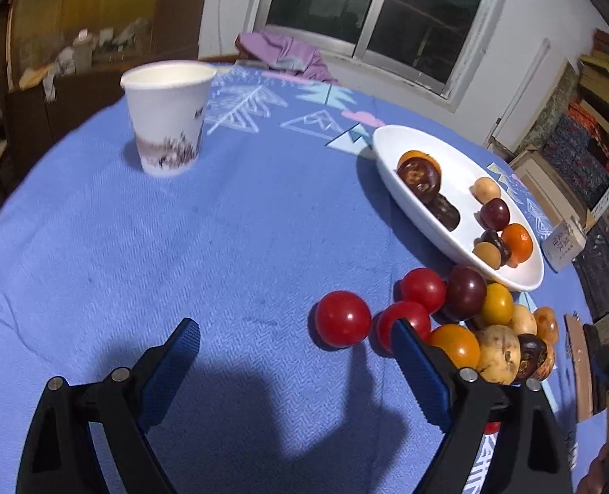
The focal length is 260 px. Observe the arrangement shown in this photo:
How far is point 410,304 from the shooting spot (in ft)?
0.439

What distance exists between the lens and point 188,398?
0.098 m

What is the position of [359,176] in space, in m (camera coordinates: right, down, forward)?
(0.056, -0.071, 0.252)

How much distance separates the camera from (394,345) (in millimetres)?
106

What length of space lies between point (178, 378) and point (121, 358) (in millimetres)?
46

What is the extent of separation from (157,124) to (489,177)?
39.4cm

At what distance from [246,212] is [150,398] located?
0.141 meters

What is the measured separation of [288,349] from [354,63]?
1.351 meters

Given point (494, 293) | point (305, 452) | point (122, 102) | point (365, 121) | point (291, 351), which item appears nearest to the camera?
point (305, 452)

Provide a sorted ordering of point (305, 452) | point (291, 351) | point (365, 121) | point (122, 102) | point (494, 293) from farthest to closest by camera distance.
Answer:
point (365, 121) → point (122, 102) → point (494, 293) → point (291, 351) → point (305, 452)

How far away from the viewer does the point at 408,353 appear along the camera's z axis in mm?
91

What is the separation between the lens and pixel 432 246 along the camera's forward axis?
0.214 meters

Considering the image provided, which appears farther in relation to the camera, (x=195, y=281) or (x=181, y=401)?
(x=195, y=281)

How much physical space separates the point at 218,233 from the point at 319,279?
2.82 inches

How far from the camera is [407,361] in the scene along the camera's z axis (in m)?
0.091

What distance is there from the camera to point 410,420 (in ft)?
0.381

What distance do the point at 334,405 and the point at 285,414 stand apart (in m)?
0.026

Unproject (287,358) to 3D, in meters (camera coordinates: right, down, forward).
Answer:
(-0.008, 0.058, 0.125)

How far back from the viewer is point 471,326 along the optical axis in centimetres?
16.9

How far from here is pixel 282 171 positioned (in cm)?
22.4

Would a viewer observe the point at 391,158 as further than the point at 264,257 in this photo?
Yes

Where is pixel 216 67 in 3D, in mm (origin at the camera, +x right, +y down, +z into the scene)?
(-167, -354, 399)
